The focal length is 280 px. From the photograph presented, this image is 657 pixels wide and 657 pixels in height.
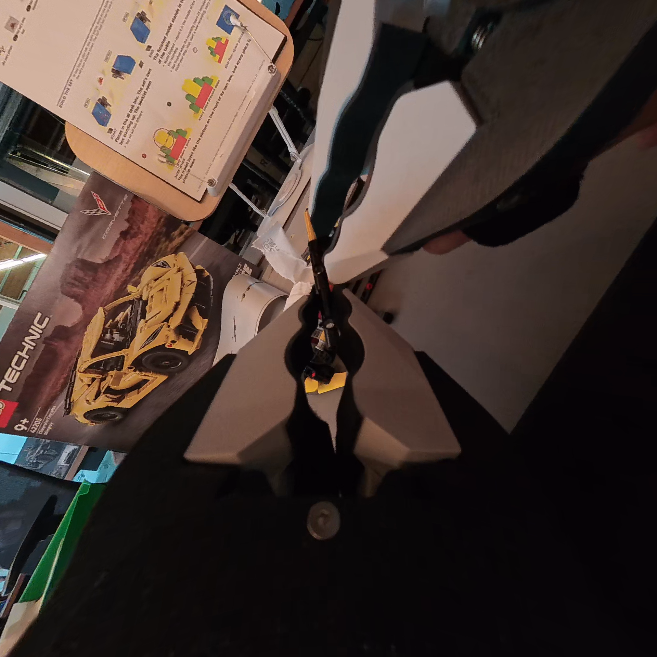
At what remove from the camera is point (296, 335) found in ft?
0.339

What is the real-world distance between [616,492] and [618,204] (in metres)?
0.127

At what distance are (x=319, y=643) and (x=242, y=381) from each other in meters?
0.059

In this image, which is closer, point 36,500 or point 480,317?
point 480,317

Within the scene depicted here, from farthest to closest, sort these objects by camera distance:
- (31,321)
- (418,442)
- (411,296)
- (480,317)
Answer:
1. (31,321)
2. (411,296)
3. (480,317)
4. (418,442)

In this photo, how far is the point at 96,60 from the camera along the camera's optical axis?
1.327ft

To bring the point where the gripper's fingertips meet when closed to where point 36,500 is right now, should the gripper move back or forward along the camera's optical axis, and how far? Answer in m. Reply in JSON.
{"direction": "forward", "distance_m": 0.829}

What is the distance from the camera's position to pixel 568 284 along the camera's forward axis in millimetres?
132

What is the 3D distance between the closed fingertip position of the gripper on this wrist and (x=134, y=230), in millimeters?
402

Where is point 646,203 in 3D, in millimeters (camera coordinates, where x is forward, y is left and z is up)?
(122, -141, 55)

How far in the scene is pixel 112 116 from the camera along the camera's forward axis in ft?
1.370

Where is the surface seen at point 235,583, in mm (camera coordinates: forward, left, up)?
(42, 14, -39)

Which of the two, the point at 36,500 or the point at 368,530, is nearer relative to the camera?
the point at 368,530

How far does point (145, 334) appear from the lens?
0.438 m

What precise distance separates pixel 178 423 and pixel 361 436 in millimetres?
47

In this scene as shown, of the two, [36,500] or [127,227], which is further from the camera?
[36,500]

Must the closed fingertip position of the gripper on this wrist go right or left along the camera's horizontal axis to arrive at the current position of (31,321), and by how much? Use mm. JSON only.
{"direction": "left", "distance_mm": 402}

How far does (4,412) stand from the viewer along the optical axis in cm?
37.9

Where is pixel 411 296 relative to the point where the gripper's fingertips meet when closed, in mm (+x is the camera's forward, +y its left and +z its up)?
(53, -62, 9)

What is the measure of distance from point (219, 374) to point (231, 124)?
0.496 m

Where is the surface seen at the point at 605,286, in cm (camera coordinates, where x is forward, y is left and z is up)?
(12.1, -12.2, 1.9)

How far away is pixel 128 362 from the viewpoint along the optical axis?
0.435 metres

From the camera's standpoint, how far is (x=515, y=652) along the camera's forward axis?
1.45 inches

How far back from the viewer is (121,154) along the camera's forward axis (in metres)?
0.428

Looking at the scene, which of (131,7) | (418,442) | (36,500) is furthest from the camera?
(36,500)

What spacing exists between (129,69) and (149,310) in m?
0.358

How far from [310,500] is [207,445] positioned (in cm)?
3.0
